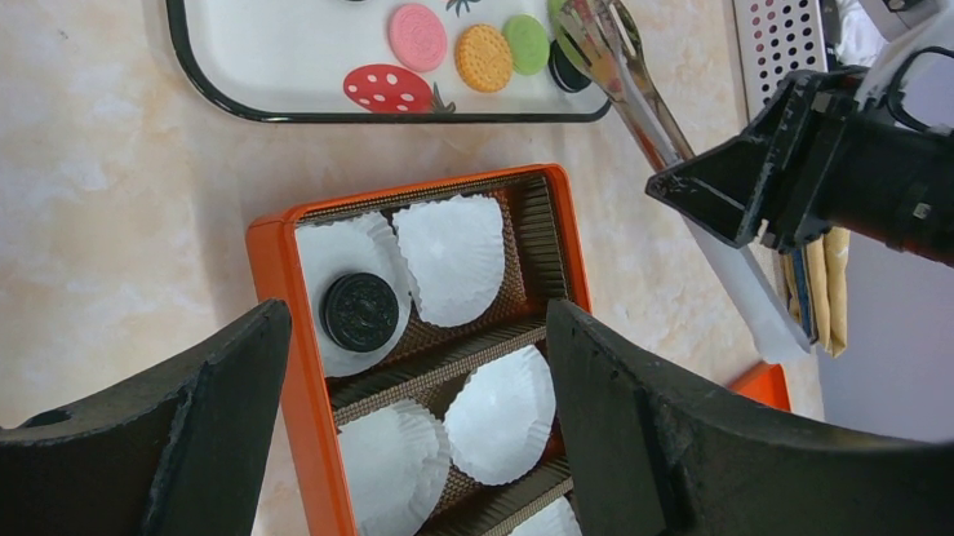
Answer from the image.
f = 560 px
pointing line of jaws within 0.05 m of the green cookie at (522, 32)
No

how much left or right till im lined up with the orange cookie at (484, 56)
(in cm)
Right by 4.8 cm

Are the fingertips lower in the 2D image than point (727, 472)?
No

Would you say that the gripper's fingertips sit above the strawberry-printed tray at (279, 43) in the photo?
No

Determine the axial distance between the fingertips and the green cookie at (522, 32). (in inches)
Approximately 12.3 in

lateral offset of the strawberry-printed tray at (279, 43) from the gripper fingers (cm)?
Left by 8.0 cm

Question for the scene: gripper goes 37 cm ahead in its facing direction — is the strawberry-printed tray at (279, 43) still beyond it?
No

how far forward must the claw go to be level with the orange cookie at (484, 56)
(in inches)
Approximately 10.8 in

